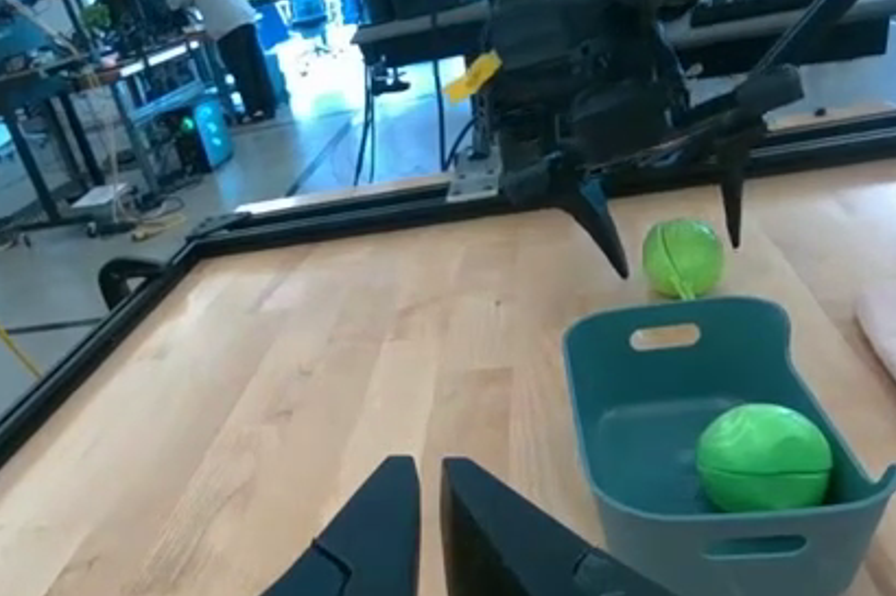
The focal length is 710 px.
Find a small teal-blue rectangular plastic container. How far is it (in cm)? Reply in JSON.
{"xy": [748, 559], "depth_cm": 25.1}
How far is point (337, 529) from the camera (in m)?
0.08
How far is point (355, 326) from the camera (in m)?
0.57
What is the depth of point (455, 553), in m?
0.09
